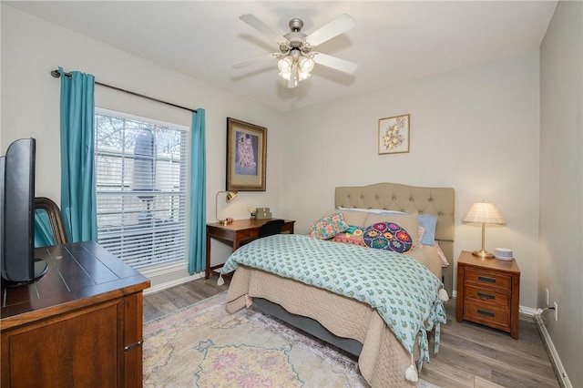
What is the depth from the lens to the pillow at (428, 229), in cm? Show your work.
Edge pixels: (428, 214), (428, 245)
Physical span across the line of sight ≈ 35.2 cm
Apparent span = 245 - 214 = 31 px
Focal length ≈ 250 px
Distance = focal length · physical span / apparent span = 250 · 35.2 / 31 = 283.9 cm
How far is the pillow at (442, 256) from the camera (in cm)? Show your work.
Edge pixels: (438, 244), (445, 267)
Physical span across the line of sight ≈ 27.7 cm
Apparent span = √((445 - 438)² + (267 - 244)²) = 24 px
Distance = focal length · physical span / apparent span = 250 · 27.7 / 24 = 288.5 cm
